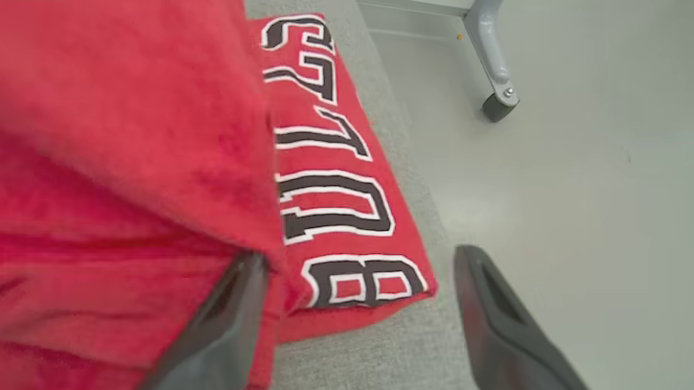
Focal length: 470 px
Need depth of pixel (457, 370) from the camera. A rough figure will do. 20 cm
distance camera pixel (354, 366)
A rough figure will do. 18 cm
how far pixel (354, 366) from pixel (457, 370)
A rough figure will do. 5 cm
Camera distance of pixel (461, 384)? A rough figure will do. 20 cm
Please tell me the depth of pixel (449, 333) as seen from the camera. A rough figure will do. 21 cm
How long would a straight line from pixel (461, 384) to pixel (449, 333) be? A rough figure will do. 2 cm
